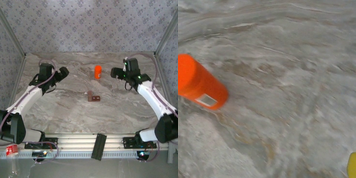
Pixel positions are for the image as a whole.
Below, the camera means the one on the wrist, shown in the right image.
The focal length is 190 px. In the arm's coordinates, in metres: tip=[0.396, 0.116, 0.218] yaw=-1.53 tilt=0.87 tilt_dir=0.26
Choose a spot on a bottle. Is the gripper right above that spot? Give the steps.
Bottle: at (195, 82)
Spot straight below the gripper: (293, 168)
Offset right in the picture: about -0.106 m
Offset up in the picture: about 0.103 m
Picture right, in the arm's axes = (cos(yaw), sin(yaw)) = (cos(-1.53), sin(-1.53)) = (0.041, -0.999)
Picture up, in the arm's axes = (-sin(yaw), cos(yaw)) = (0.999, 0.041)
Move = offset right * picture right + offset up * picture up = -0.106 * (0.041, -0.999) + 0.103 * (0.999, 0.041) = (0.099, 0.110) m
Target = tip + move = (0.396, 0.116) + (0.099, 0.110) = (0.495, 0.226) m
Length of the move = sqrt(0.099^2 + 0.110^2) = 0.148 m
Lined up (within 0.02 m)? 0.148 >= 0.02, so no
